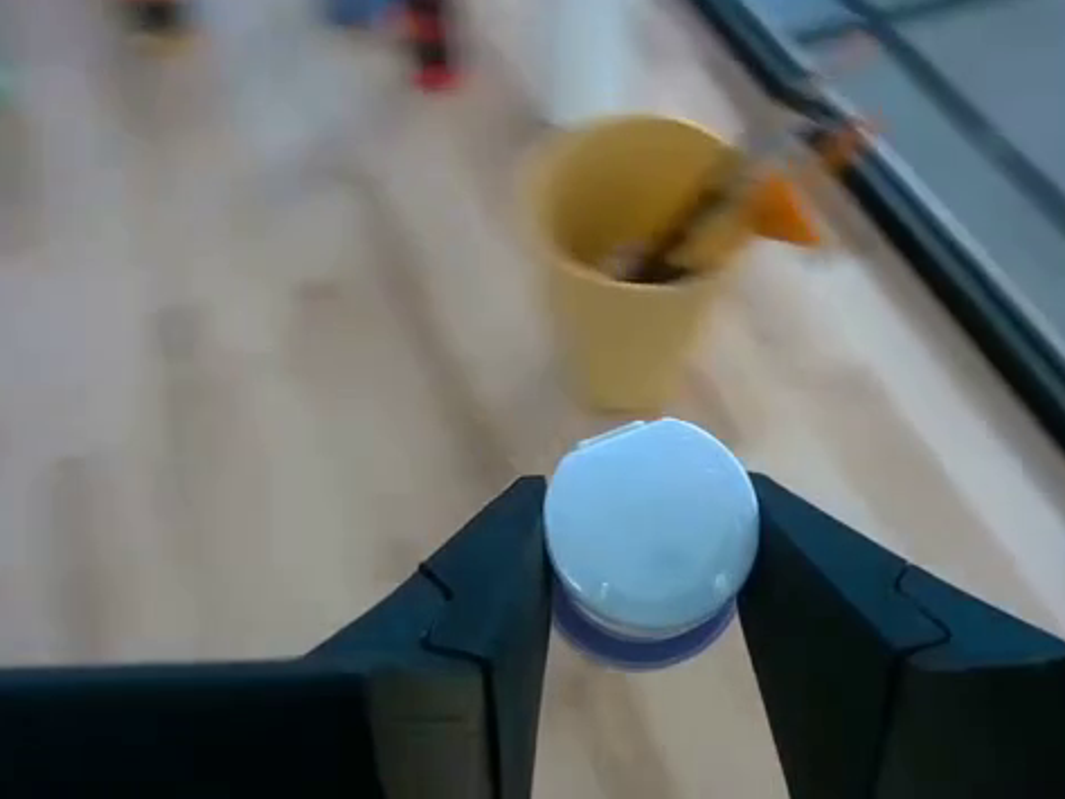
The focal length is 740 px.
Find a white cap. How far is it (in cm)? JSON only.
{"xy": [651, 509], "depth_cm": 9.1}
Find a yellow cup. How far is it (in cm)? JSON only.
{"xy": [613, 176], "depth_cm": 28.0}
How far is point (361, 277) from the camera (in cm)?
35.8
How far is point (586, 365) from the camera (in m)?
0.29
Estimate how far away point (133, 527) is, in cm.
29.3
